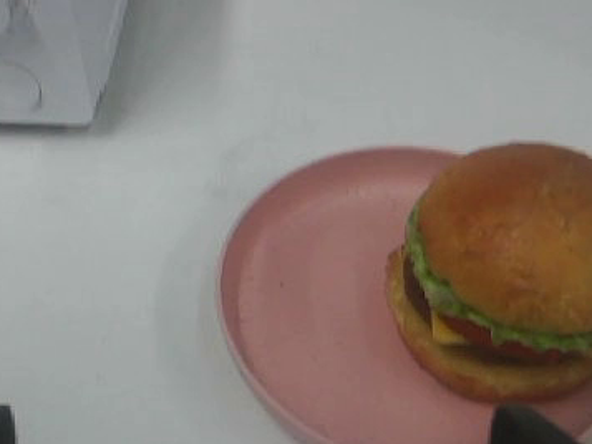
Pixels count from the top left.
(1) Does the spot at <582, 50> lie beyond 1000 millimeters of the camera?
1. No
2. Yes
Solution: 1
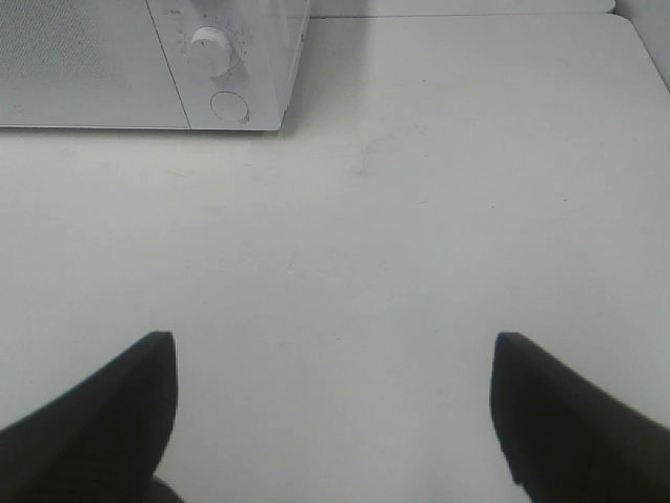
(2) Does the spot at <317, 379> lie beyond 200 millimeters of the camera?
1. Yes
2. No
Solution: 1
